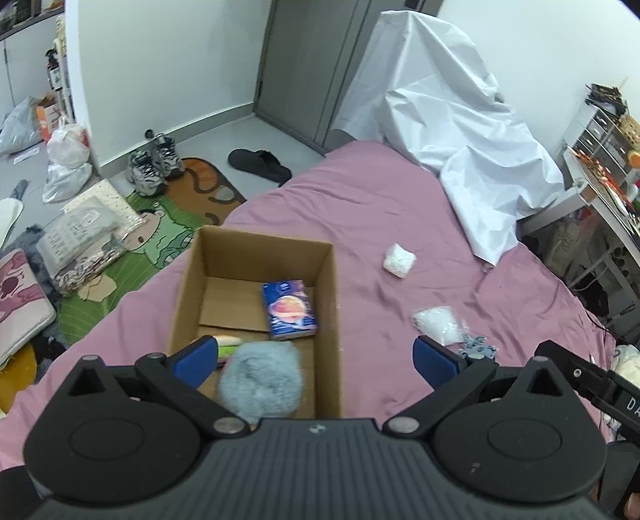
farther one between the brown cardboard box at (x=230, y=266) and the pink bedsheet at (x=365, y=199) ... pink bedsheet
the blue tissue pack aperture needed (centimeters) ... 5.2
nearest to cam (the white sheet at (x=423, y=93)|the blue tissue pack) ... blue tissue pack
